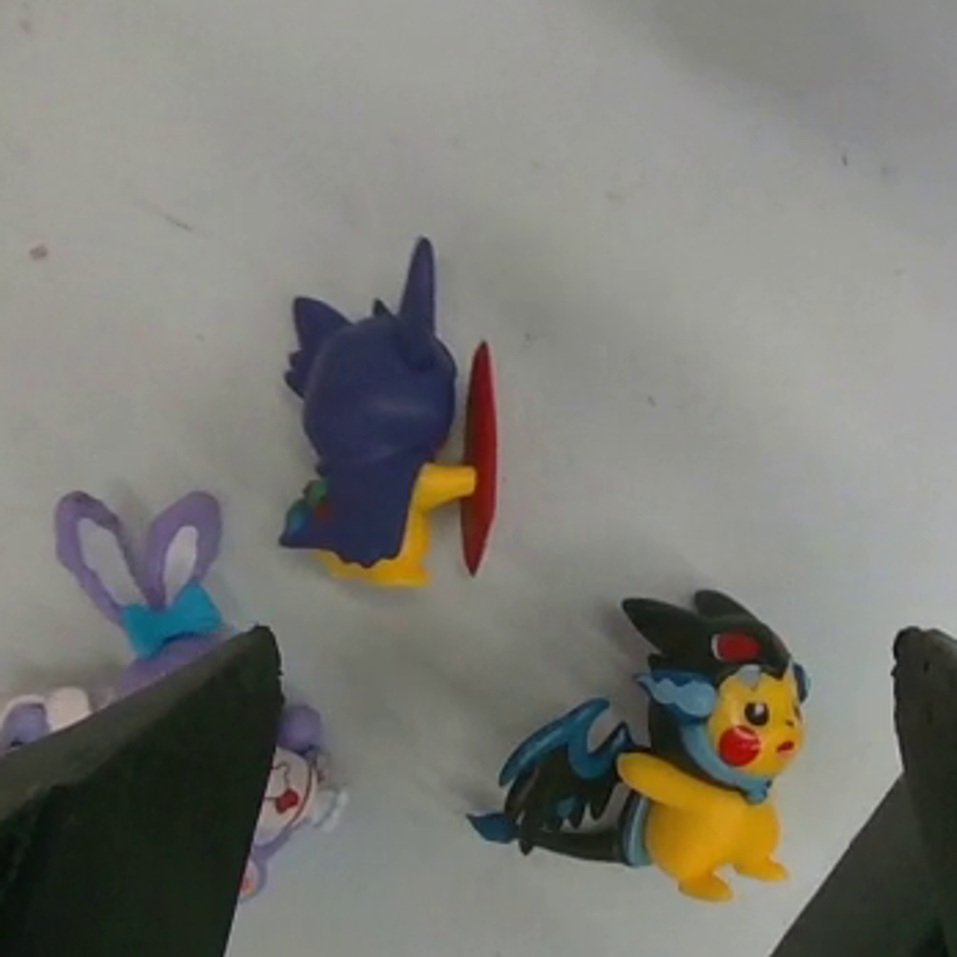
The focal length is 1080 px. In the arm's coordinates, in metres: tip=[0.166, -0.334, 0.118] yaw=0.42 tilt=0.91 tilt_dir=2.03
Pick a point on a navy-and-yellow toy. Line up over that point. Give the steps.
Navy-and-yellow toy: pixel (723, 679)
Spot straight below the gripper: (611, 617)
Gap right in the image: about 0.025 m
Gap up in the image: about -0.011 m
Image right, in the arm's axes = (cos(yaw), sin(yaw)) = (cos(0.42), sin(0.42)) = (0.913, 0.408)
Image up, in the arm's axes = (-sin(yaw), cos(yaw)) = (-0.408, 0.913)
Move = gap right * image right + gap up * image up = 0.025 * (0.913, 0.408) + (-0.011) * (-0.408, 0.913) = (0.027, 0.000) m
Goal = tip + move = (0.166, -0.334) + (0.027, 0.000) = (0.193, -0.334) m
Length of the move = sqrt(0.027^2 + 0.000^2) = 0.027 m
Lined up before moving (within 0.02 m)? 0.027 >= 0.02, so no
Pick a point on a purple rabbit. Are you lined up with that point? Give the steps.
Purple rabbit: pixel (172, 619)
Spot straight below the gripper: (611, 617)
Gap right in the image: about -0.099 m
Gap up in the image: about 0.001 m
Image right, in the arm's axes = (cos(yaw), sin(yaw)) = (cos(0.42), sin(0.42)) = (0.913, 0.408)
Image up, in the arm's axes = (-sin(yaw), cos(yaw)) = (-0.408, 0.913)
Move = gap right * image right + gap up * image up = -0.099 * (0.913, 0.408) + 0.001 * (-0.408, 0.913) = (-0.091, -0.039) m
Goal = tip + move = (0.166, -0.334) + (-0.091, -0.039) = (0.075, -0.373) m
Length of the move = sqrt((-0.091)^2 + (-0.039)^2) = 0.099 m
Lined up (within 0.02 m)? 0.099 >= 0.02, so no
